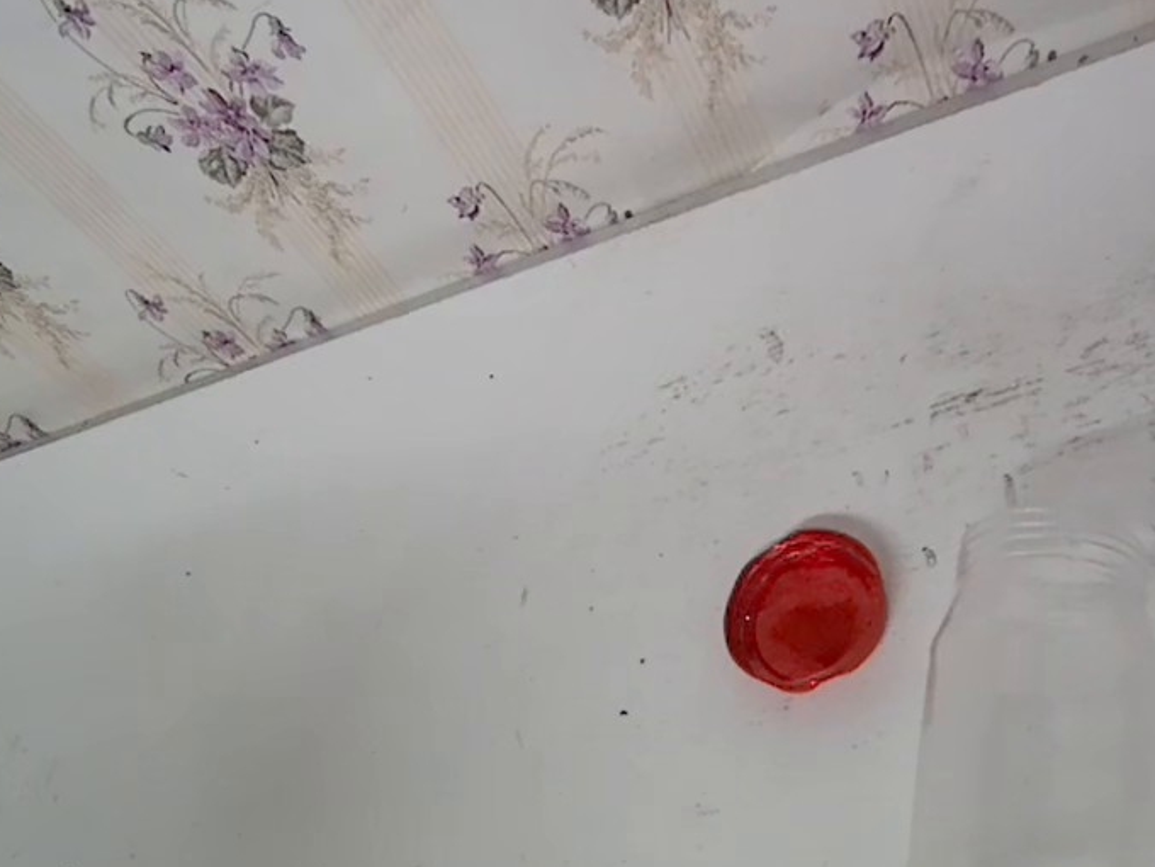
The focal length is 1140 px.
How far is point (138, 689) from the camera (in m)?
0.600
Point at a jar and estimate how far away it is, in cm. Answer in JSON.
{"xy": [1038, 828], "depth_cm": 37.9}
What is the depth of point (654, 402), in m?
0.538
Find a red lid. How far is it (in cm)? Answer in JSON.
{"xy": [811, 587], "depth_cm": 45.2}
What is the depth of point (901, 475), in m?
0.467
